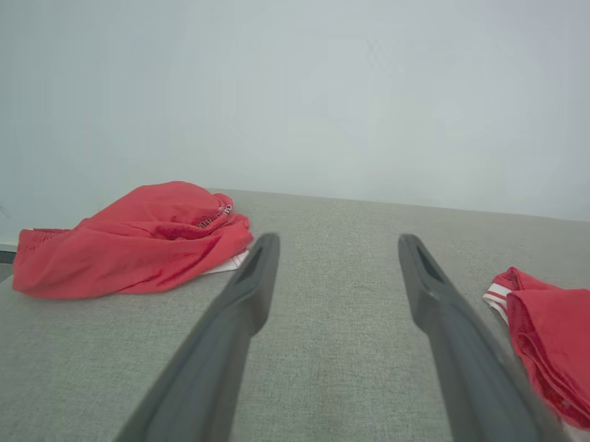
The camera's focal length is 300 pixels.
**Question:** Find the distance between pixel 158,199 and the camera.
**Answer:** 35.0 centimeters

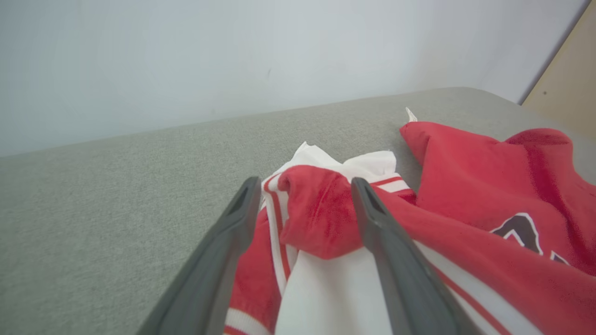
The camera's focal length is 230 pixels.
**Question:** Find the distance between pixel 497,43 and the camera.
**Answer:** 69.3 centimeters

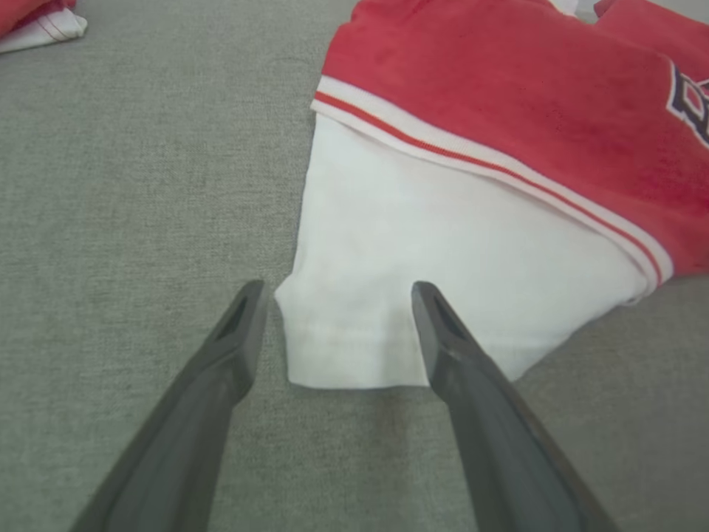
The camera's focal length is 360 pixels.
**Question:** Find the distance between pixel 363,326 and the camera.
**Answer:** 12.0 centimeters

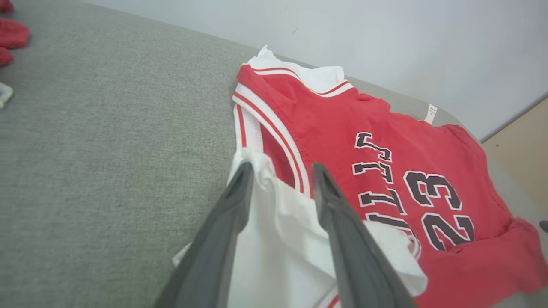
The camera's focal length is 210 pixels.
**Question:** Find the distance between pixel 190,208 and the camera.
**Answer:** 12.6 centimeters

